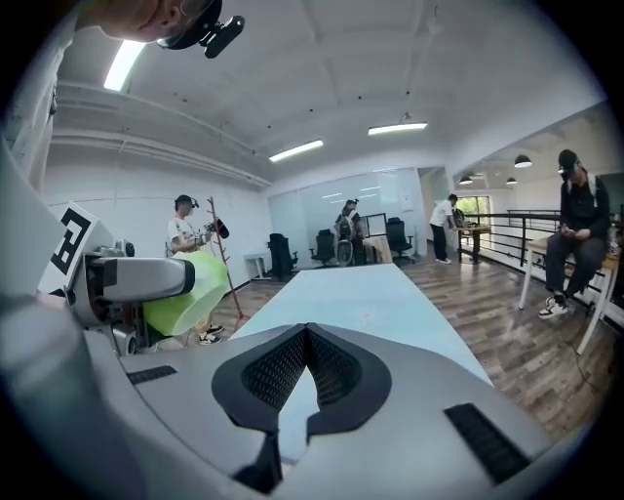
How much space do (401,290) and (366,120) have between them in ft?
12.506

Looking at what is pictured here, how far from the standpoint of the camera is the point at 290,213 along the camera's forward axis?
3.948m

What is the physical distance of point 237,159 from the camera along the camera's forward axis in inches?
113.01

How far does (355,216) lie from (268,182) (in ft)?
8.248

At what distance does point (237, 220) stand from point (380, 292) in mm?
3341

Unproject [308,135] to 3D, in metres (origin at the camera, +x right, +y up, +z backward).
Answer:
(-0.065, 2.778, -3.051)

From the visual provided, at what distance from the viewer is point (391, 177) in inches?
122.57

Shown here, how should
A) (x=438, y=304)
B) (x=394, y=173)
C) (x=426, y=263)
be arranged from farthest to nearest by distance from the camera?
1. (x=394, y=173)
2. (x=426, y=263)
3. (x=438, y=304)

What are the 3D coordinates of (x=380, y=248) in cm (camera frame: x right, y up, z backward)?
(135.6, 2.9, -272.7)

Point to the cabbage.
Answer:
[202,297]

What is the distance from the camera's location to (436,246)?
2530 mm

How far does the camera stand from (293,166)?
3.673 meters

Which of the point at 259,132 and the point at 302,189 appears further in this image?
the point at 302,189

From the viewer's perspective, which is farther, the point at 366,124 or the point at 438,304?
the point at 366,124

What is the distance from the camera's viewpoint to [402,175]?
302.5 centimetres

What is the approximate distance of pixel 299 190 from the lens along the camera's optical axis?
12.380ft

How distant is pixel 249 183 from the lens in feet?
11.699

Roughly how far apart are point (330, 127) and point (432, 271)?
3722mm
